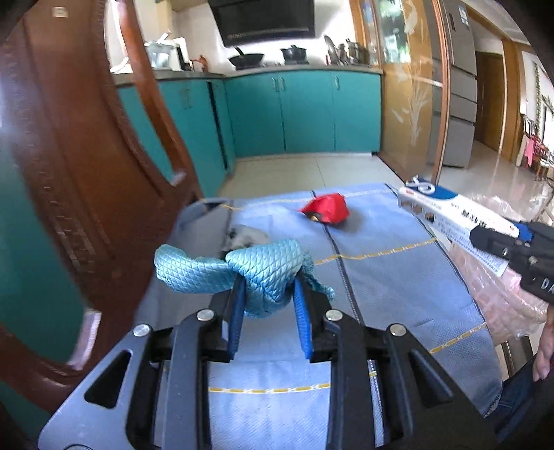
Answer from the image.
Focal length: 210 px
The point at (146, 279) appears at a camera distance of 7.8 inches.
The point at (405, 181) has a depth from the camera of 49.1 inches.
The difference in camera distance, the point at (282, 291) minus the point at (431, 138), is -30.0 inches.
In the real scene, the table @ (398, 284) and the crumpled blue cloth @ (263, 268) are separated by 7.9 inches, point to point.
